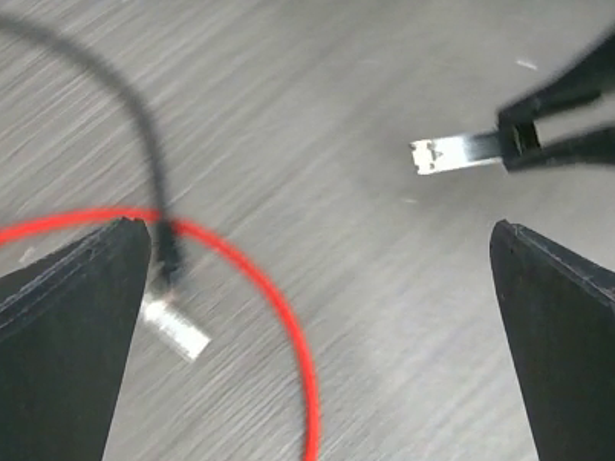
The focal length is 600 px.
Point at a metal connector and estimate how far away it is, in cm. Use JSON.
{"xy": [458, 152], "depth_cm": 24.8}
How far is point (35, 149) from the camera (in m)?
0.33
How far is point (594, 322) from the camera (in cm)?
9.2
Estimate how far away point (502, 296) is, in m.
0.14
